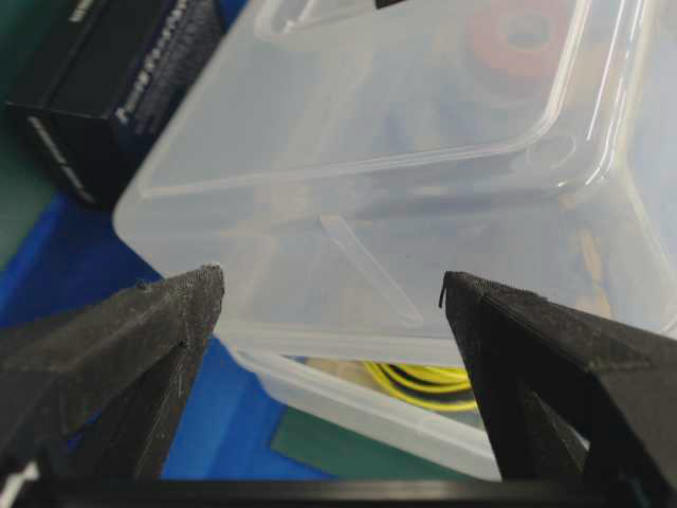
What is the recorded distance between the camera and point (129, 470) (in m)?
0.121

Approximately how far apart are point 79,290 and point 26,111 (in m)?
0.099

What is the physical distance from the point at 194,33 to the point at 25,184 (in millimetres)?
123

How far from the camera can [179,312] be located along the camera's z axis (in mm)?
133

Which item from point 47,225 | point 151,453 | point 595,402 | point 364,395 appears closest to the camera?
point 595,402

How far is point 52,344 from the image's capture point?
0.100 meters

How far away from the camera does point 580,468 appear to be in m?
0.117

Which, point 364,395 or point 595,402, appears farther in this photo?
point 364,395

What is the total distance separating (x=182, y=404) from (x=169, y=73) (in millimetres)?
248

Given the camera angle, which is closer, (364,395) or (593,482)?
(593,482)

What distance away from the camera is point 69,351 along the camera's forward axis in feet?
0.320

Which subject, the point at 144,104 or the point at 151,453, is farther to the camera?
the point at 144,104

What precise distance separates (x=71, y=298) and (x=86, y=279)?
0.013 meters

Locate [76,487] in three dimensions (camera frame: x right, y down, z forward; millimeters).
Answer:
(-35, 33, 93)

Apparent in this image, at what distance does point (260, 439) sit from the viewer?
327 millimetres

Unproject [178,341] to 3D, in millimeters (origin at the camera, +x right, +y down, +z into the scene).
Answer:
(-30, 18, 136)

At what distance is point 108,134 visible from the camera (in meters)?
0.309

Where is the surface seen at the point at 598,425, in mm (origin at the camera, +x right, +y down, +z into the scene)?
(36, 23, 88)

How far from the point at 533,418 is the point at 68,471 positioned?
8.4 cm

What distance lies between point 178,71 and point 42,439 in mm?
297

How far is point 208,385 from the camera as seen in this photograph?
0.341 metres

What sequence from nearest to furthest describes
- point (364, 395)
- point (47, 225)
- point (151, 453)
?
point (151, 453) → point (364, 395) → point (47, 225)

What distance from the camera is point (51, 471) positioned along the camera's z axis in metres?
0.087
